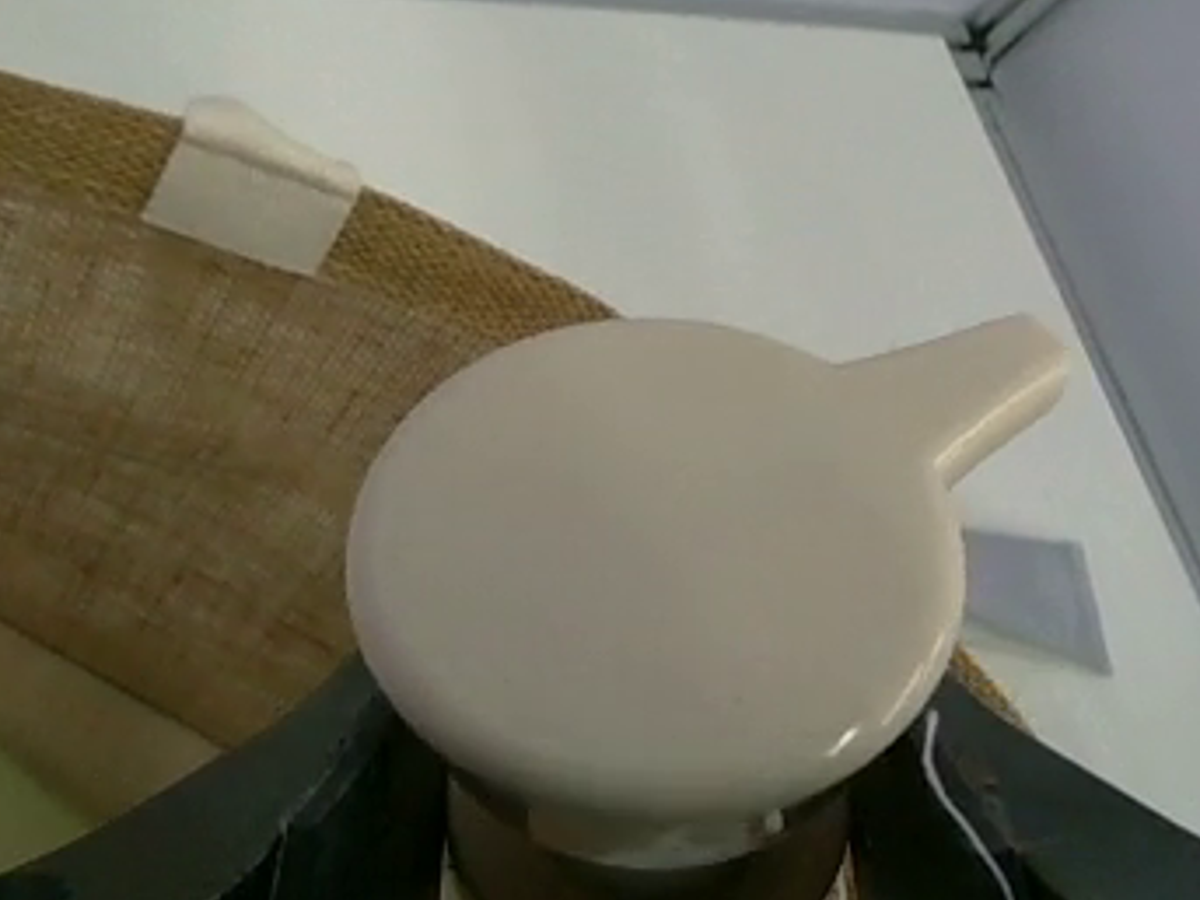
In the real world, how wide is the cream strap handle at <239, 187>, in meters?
About 0.036m.

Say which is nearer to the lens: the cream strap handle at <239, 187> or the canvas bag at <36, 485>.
The cream strap handle.

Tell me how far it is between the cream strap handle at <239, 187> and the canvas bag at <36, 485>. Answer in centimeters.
About 16.0cm.

